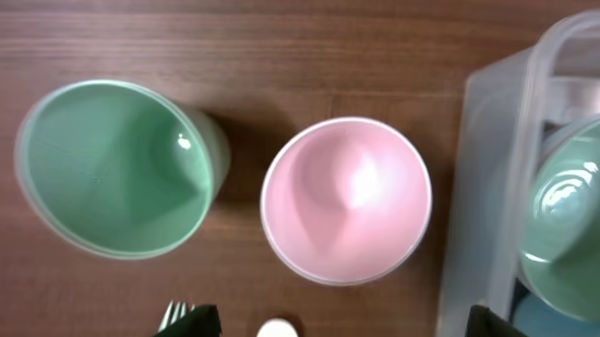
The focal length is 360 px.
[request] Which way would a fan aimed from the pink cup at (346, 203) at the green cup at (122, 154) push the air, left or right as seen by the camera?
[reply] left
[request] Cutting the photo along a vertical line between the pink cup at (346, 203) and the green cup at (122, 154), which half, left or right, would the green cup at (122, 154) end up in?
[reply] left
